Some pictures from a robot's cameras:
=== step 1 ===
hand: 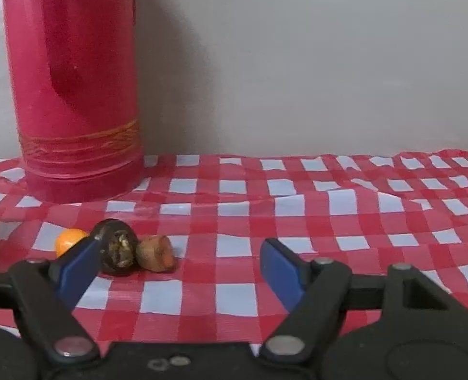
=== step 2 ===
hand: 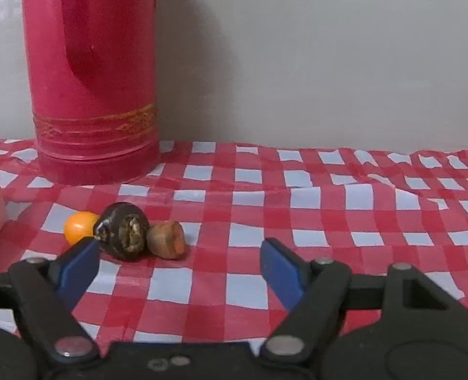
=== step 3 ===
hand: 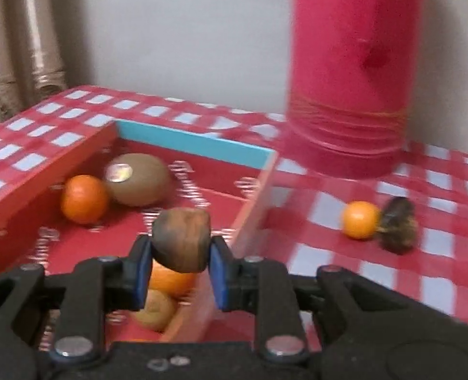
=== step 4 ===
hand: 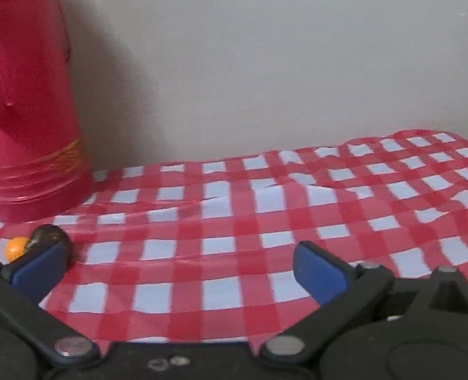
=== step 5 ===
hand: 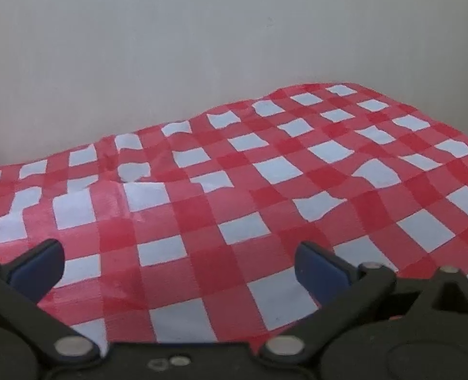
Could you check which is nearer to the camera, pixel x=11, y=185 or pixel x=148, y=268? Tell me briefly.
Pixel x=148, y=268, it seems.
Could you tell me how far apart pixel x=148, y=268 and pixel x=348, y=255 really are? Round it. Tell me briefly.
12 centimetres
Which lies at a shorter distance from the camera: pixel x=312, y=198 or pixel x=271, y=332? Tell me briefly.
Going with pixel x=271, y=332.
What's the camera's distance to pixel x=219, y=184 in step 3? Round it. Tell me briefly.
Close to 34 centimetres.
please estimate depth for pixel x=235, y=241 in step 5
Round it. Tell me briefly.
About 23 centimetres.
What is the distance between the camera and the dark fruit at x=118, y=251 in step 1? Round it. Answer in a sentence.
The depth is 26 centimetres.
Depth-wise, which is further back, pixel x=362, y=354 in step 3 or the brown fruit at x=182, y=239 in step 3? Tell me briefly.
Looks like the brown fruit at x=182, y=239 in step 3.
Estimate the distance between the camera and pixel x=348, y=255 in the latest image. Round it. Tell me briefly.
Roughly 21 centimetres.
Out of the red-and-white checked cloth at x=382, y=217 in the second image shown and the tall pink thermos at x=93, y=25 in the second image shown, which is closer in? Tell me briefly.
Going with the tall pink thermos.
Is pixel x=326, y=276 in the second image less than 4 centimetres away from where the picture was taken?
Nope
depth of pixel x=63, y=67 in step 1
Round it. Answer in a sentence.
That's 27 centimetres.
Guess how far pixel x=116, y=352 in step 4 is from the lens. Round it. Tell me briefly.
6 centimetres or so.
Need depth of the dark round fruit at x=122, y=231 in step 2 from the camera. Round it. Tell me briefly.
Roughly 26 centimetres from the viewpoint.
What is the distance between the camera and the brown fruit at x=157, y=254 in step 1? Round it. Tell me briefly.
Around 27 centimetres.
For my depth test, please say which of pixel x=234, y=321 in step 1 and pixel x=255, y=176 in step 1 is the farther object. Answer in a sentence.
Pixel x=255, y=176 in step 1 sits farther back.
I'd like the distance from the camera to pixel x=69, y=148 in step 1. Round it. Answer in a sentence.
Pixel x=69, y=148 in step 1 sits about 33 centimetres away.
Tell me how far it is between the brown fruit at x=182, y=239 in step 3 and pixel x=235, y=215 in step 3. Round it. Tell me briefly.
Best guess: 19 centimetres.
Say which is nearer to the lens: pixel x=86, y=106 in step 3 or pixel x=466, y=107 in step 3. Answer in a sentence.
Pixel x=466, y=107 in step 3 is closest.
